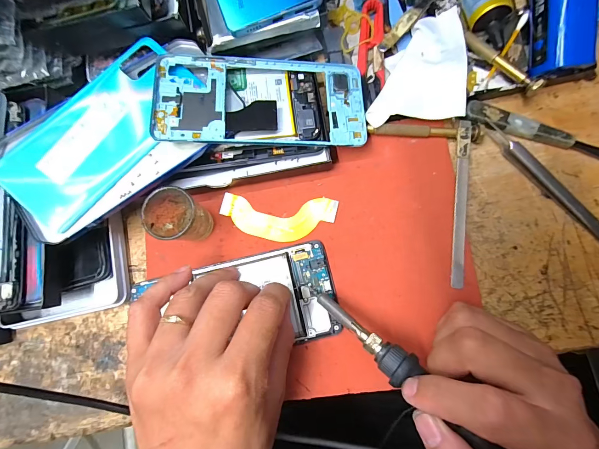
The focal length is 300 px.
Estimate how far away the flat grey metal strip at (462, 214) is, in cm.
23.6
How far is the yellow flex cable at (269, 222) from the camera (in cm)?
24.6
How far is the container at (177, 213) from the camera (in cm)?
22.5
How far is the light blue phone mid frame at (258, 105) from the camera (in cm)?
23.3
